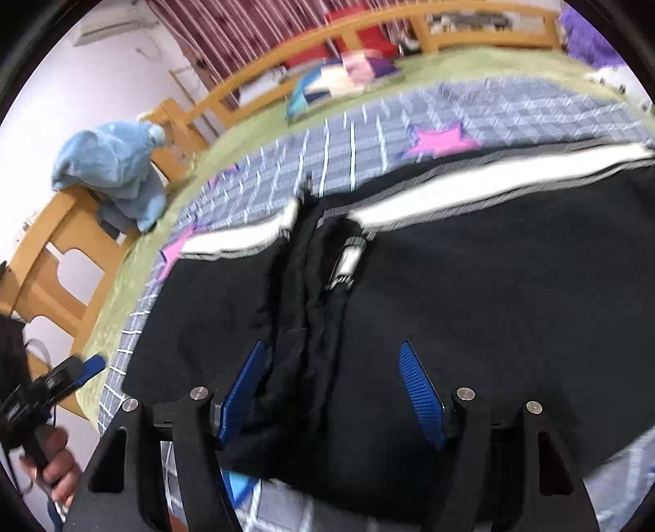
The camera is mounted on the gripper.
Q1. In the actual world, the surface at (209, 181) is how far from the surface at (380, 351)? Roughly is fine. Spell it out.
A1. sixty-five centimetres

Q2. Compared with the surface at (183, 94), is the surface at (209, 181) farther from the camera? (yes/no)
A2. no

Q3. Would you say the surface at (318, 210) is behind the surface at (497, 333), depth-wise, from the camera's view? (yes/no)
A3. yes

